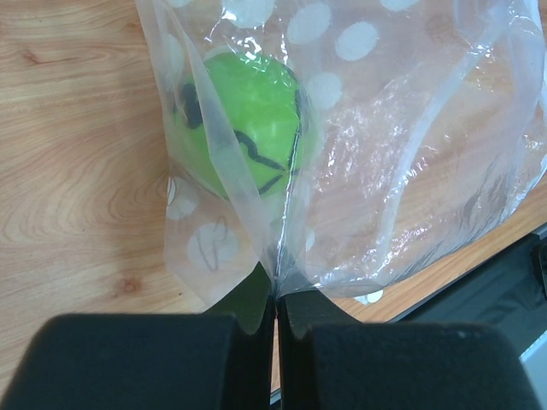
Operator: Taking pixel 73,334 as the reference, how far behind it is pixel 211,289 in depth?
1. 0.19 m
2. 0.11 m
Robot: 1
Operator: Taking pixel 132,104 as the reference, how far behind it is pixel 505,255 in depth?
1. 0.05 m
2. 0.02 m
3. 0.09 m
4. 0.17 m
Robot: 4
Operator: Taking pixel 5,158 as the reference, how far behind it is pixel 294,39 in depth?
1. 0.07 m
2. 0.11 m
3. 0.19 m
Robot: 1
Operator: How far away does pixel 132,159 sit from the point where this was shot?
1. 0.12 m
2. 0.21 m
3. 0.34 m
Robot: 2
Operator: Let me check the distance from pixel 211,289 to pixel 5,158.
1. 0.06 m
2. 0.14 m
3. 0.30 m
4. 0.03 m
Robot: 2
